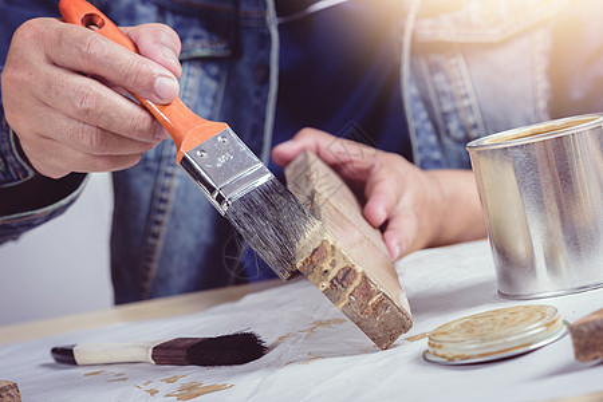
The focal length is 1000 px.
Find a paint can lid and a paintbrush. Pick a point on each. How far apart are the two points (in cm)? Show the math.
Paint can lid: at (495, 334), depth ≈ 63.7 cm
Paintbrush: at (166, 351), depth ≈ 76.0 cm
Offset in the image plane ≈ 22.9 cm
Depth offset = 76.0 - 63.7 = 12.3 cm
Straight-line distance = sqrt(offset in the image plane^2 + depth offset^2) = sqrt(22.9^2 + 12.3^2) = 26.0 cm
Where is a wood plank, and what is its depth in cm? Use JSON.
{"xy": [349, 253], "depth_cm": 68.0}
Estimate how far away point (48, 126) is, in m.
0.816
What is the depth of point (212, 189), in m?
0.705
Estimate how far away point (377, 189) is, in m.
0.980
